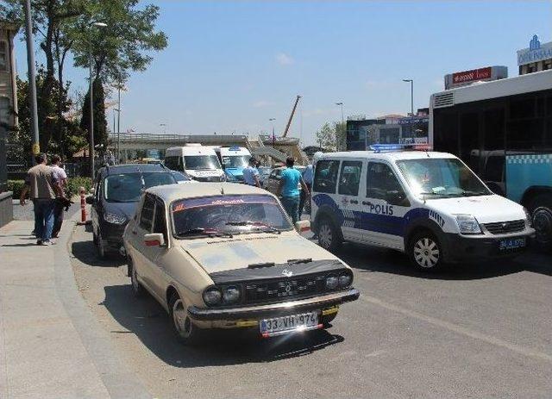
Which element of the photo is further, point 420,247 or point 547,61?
point 547,61

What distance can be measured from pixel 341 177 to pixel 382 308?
4.10m

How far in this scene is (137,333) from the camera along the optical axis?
20.5ft

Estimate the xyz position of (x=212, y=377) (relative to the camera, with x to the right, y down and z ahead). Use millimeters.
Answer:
(-534, 1496, 4898)

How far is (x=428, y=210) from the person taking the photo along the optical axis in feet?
28.8

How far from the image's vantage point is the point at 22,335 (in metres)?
5.84

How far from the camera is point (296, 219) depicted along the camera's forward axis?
12586mm

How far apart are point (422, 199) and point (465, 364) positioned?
169 inches

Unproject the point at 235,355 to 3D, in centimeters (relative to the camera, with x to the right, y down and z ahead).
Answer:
(-38, 146, 543)

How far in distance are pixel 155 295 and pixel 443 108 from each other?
8.19 metres

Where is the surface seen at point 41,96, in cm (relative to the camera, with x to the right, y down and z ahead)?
(-1257, -551, 3123)

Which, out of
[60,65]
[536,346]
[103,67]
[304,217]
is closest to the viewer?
[536,346]

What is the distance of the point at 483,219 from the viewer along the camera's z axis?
848 cm

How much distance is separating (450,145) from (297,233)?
664 centimetres

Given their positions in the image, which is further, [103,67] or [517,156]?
[103,67]

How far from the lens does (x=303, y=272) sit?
211 inches

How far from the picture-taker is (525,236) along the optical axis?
8.70m

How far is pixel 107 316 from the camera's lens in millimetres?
6973

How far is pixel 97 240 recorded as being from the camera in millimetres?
11375

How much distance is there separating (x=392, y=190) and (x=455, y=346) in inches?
169

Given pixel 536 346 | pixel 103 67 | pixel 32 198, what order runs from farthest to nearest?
pixel 103 67 > pixel 32 198 > pixel 536 346

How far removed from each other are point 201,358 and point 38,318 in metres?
2.27

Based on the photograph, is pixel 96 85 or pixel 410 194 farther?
pixel 96 85
